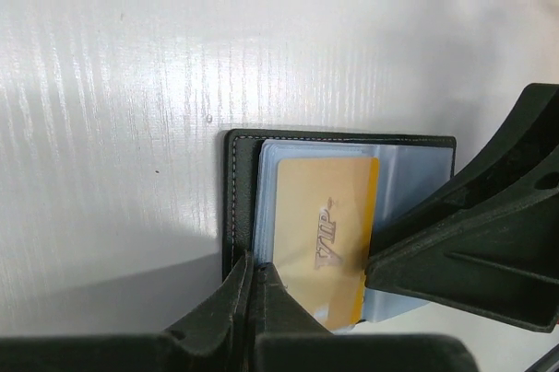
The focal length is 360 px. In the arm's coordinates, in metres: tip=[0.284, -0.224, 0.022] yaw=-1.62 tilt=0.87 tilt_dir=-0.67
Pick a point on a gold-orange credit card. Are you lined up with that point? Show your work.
Gold-orange credit card: pixel (324, 230)
Going straight down, the gripper lands at: (248, 265)
Error right in the picture ≈ 0.031 m
Error up in the picture ≈ 0.015 m
Picture right, in the arm's axes = (cos(yaw), sin(yaw)) = (cos(-1.62), sin(-1.62)) = (-0.049, -0.999)
Picture up, in the arm's axes = (-sin(yaw), cos(yaw)) = (0.999, -0.049)
Move = error right · picture right + error up · picture up = 0.031 · (-0.049, -0.999) + 0.015 · (0.999, -0.049) = (0.013, -0.032) m
Goal = tip + move = (0.284, -0.224) + (0.013, -0.032) = (0.297, -0.256) m
Length of the move = √(0.013² + (-0.032)²) = 0.035 m
Lined up (within 0.02 m)? 0.035 ≥ 0.02, so no
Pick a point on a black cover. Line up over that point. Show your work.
Black cover: pixel (241, 184)
Going straight down, the gripper lands at: (248, 265)
Error right in the picture ≈ -0.006 m
Error up in the picture ≈ 0.036 m
Picture right, in the arm's axes = (cos(yaw), sin(yaw)) = (cos(-1.62), sin(-1.62)) = (-0.049, -0.999)
Picture up, in the arm's axes = (-sin(yaw), cos(yaw)) = (0.999, -0.049)
Move = error right · picture right + error up · picture up = -0.006 · (-0.049, -0.999) + 0.036 · (0.999, -0.049) = (0.036, 0.004) m
Goal = tip + move = (0.284, -0.224) + (0.036, 0.004) = (0.320, -0.220) m
Length of the move = √(0.036² + 0.004²) = 0.036 m
Lined up already (within 0.02 m)? 0.036 ≥ 0.02, so no
